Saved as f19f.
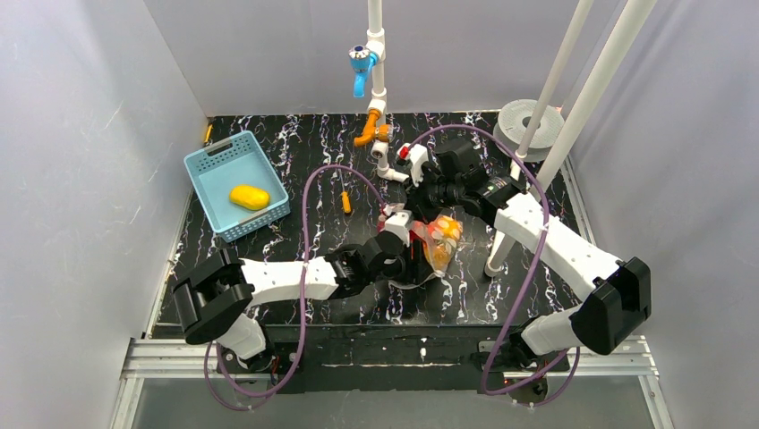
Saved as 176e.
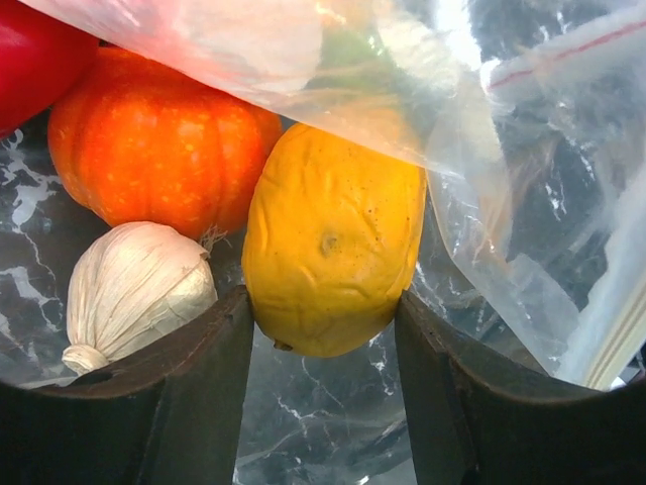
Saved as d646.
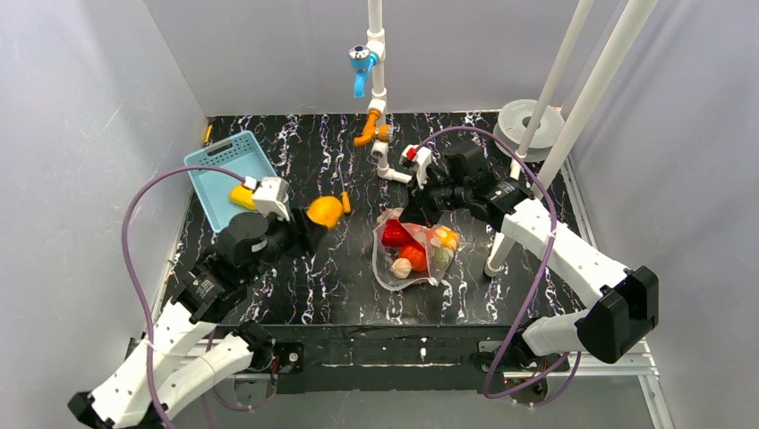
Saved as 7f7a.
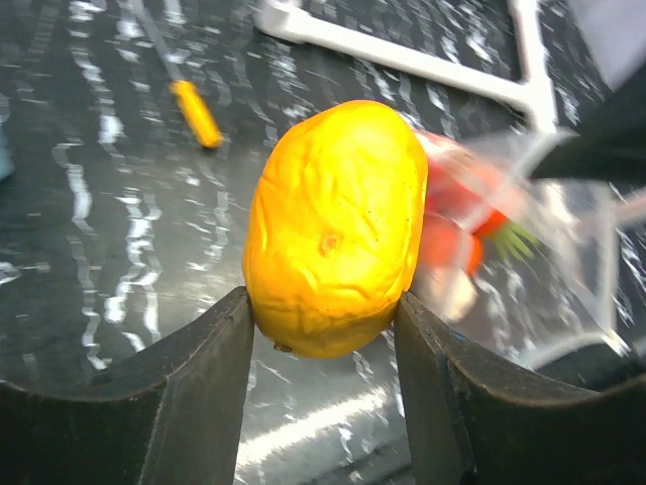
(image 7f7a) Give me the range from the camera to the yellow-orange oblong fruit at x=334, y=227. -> That's 12.0 centimetres.
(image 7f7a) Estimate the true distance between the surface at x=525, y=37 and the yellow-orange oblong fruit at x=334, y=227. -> Close to 62.5 centimetres.
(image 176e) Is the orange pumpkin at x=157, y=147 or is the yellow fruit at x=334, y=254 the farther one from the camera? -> Probably the orange pumpkin.
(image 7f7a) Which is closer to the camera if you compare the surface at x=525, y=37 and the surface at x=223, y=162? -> The surface at x=223, y=162 is closer to the camera.
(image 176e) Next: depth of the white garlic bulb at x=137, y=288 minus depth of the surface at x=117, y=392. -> 7.1 centimetres more distance.
